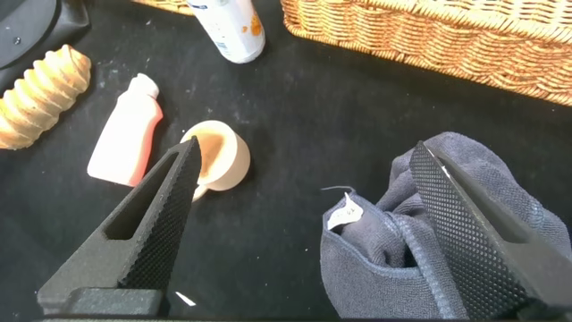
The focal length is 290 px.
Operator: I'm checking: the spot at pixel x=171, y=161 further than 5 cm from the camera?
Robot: Yep
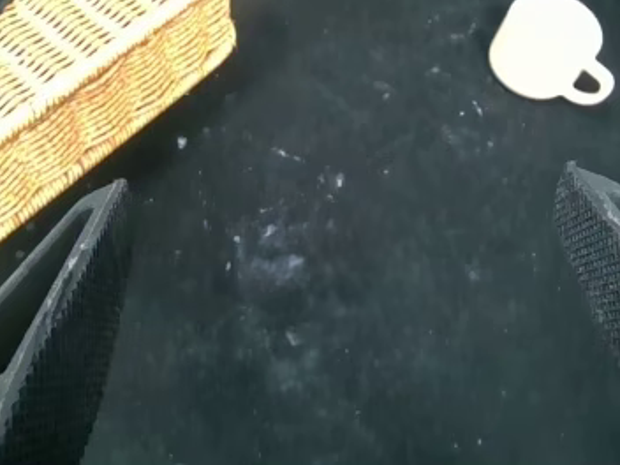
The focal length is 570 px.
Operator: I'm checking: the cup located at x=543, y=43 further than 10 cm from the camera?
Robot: Yep
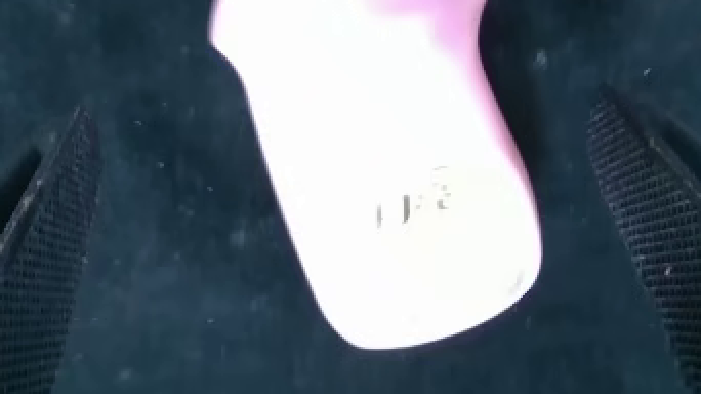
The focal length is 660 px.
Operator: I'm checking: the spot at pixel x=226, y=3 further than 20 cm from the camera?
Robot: Nope
